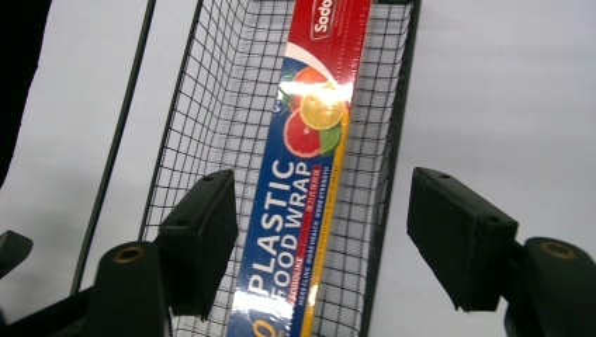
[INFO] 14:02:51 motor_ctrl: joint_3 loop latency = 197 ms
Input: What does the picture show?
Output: A long box of plastic food wrap lies in a black wire basket on a white surface, with dark gripper fingers on either side.
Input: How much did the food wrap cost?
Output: Can't tell from the photo.
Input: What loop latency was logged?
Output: 197 ms
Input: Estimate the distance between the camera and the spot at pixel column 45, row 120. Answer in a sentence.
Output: The distance from the camera to the spot at pixel column 45, row 120 is 327 mm.
